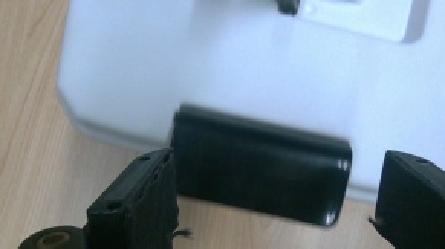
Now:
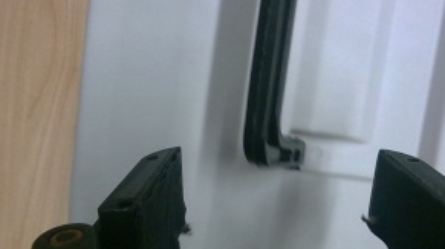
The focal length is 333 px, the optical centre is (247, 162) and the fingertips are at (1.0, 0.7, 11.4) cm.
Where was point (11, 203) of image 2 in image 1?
[0, 120]
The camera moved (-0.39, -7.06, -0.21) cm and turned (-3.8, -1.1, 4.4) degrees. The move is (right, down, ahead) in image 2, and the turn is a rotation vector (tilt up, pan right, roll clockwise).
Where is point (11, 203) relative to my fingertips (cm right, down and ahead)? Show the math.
Match in image 1: (0, 120)
Lens distortion: small
Without the rotation = (0, 120) rotated by (3.8, 1.1, -4.4) degrees = (4, 117)
Shift in y = 117 - 203 = -86 px
Pixels from centre = 117 - 162 = -45 px
Depth = (focal length * move down - pixels from centre * move ahead) / shift = (333 * (-7.06) - (-45) * (-0.21)) / (-86) = (-2350.98 - 9.45) / (-86) = -2360.43 / (-86) = 27.4 cm
Right of the camera ~ -19.7 cm
Down from the camera ~ 3.5 cm
From the fingertips = (right, down, depth) - fingertips = (-19.7, 3.5, 27.4) - (1.0, 0.7, 11.4) = (-20.7, 2.8, 16.0) cm
Would closing now pinch that exact spot? no
